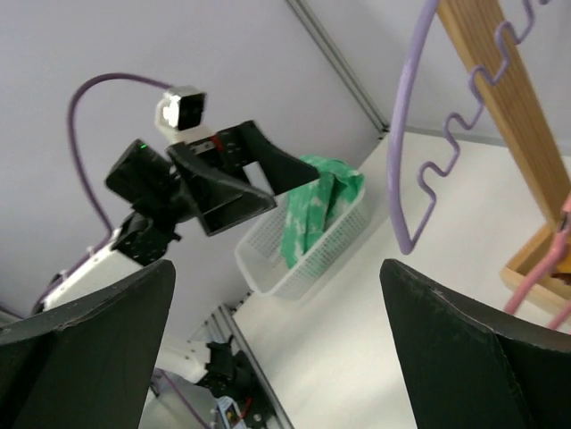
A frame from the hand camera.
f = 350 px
what depth is the surface at (192, 97) at
Report lengths in cm. 38.2 centimetres
Let me know the depth of the surface at (93, 384). Report lengths in cm. 8.5 centimetres
whether the surface at (500, 151) is farther from the viewer than the surface at (383, 386) yep
Check if the surface at (29, 38) is closer to camera than the surface at (168, 208). nope
camera to the surface at (78, 12) distance pls
Report lengths in cm. 69.4 centimetres
